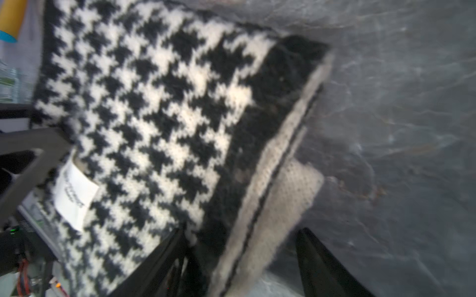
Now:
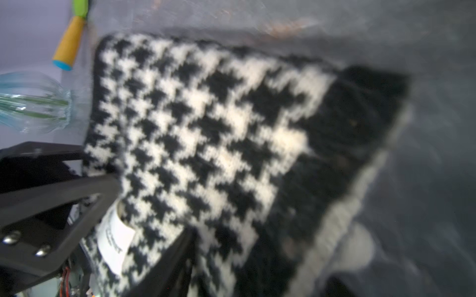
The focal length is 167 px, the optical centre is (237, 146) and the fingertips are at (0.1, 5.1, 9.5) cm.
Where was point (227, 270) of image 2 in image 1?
[195, 208]
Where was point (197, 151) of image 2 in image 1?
[160, 107]
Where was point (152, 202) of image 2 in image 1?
[116, 158]
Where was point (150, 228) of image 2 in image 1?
[113, 183]
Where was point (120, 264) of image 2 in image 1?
[81, 219]
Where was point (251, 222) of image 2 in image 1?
[213, 167]
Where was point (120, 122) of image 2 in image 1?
[76, 79]
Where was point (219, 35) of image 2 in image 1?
out of view
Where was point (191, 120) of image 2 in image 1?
[155, 77]
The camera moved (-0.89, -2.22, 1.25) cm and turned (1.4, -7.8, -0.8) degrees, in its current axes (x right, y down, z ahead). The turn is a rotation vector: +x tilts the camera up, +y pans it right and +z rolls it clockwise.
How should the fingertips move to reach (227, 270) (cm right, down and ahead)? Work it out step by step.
Same point in image 1: (195, 208)
Lens distortion: small
Corrected for the turn = (195, 208) rotated by (-1.4, 7.8, 0.8) degrees = (217, 211)
Parallax in y = 211 − 270 = -59 px
Pixels from centre = 211 − 146 = 65 px
Depth = (focal length × move down − pixels from centre × move ahead) / parallax = (167 × (-2.22) − 65 × 1.25) / (-59) = (-370.74 − 81.25) / (-59) = -451.99 / (-59) = 7.7 cm
Right of the camera ≈ -0.5 cm
Down from the camera ≈ 5.3 cm
Offset = (right, down, depth) − fingertips = (-0.5, 5.3, 7.7) − (0.1, 5.1, 9.5) = (-0.6, 0.2, -1.8) cm
Between the fingers? yes
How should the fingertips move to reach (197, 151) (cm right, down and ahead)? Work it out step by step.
Same point in image 1: (160, 107)
Lens distortion: small
Corrected for the turn = (160, 107) rotated by (-1.4, 7.8, 0.8) degrees = (187, 112)
Parallax in y = 112 − 151 = -39 px
Pixels from centre = 112 − 146 = -34 px
Depth = (focal length × move down − pixels from centre × move ahead) / parallax = (167 × (-2.22) − (-34) × 1.25) / (-39) = (-370.74 − (-42.5)) / (-39) = -328.24 / (-39) = 8.4 cm
Right of the camera = (x − centre x) × depth / focal length = (197 − 237) × 8.4 / 167 = -2.0 cm
Down from the camera = (y − centre y) × depth / focal length = (151 − 146) × 8.4 / 167 = 0.3 cm
Offset = (right, down, depth) − fingertips = (-2.0, 0.3, 8.4) − (0.1, 5.1, 9.5) = (-2.1, -4.8, -1.1) cm
Between the fingers? no
